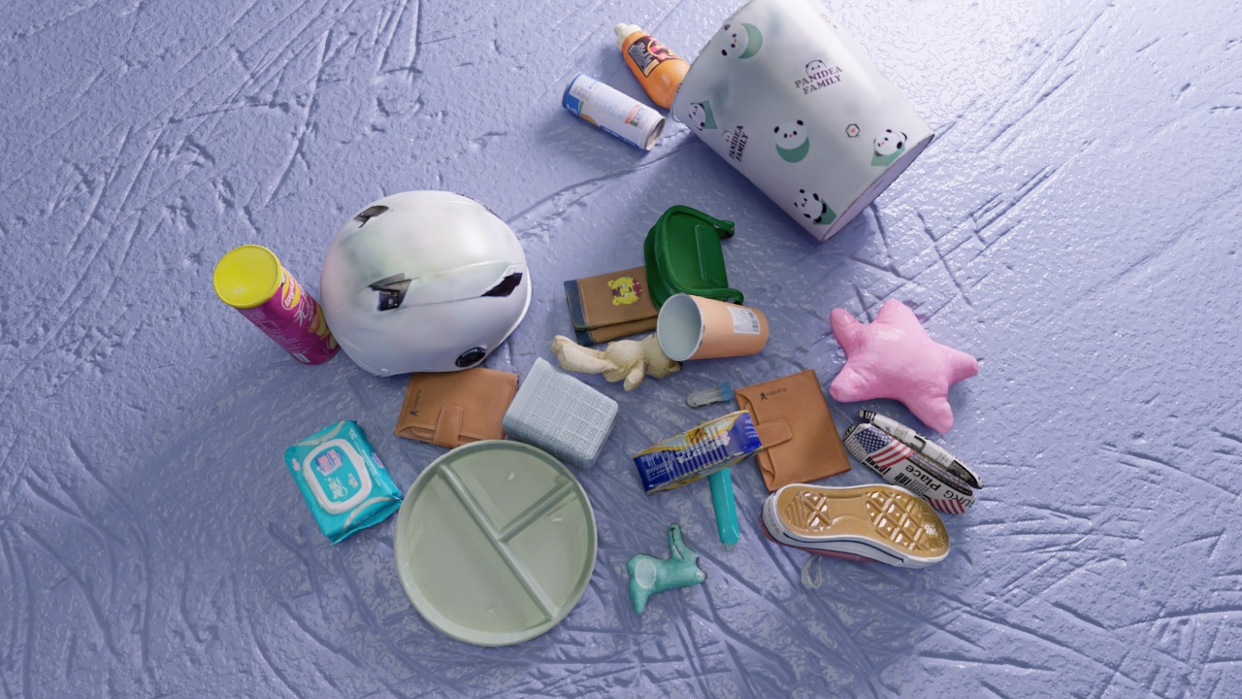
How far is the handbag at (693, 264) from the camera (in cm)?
110.6
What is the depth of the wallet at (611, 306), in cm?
112.0
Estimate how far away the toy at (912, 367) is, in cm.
107.0
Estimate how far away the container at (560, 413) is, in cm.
104.5
